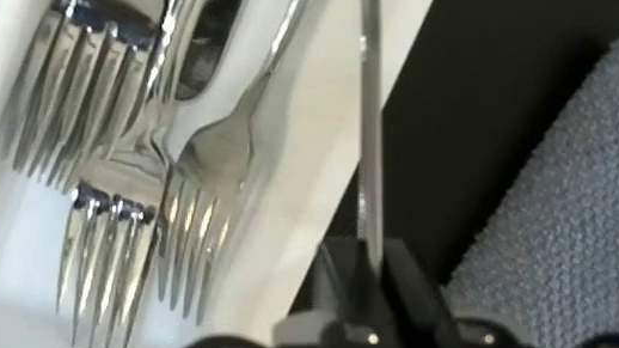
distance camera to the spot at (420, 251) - 307 mm.
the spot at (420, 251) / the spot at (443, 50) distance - 68 mm.
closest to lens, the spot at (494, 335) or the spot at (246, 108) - The spot at (494, 335).
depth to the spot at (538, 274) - 302 mm.
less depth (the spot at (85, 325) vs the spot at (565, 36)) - The spot at (85, 325).
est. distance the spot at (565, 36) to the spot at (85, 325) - 182 mm.
